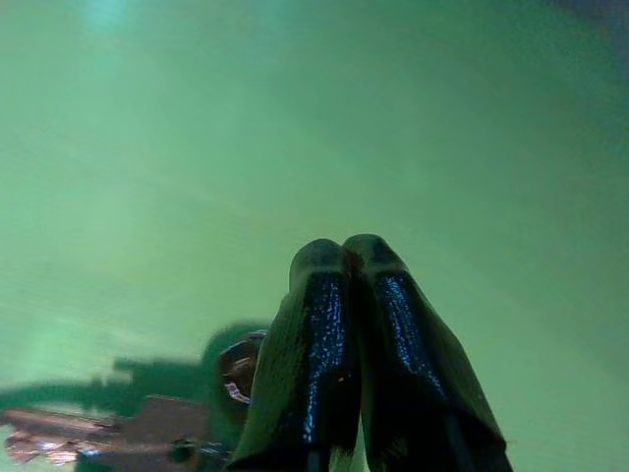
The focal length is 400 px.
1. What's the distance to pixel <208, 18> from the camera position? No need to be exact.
8 inches
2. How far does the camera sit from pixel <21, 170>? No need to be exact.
5 inches
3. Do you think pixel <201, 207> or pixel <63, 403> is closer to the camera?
pixel <63, 403>
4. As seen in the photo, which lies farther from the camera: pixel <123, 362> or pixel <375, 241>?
pixel <123, 362>
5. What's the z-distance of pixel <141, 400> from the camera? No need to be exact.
4 inches
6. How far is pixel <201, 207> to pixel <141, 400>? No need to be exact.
3 inches
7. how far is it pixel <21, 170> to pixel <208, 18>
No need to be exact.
5 inches
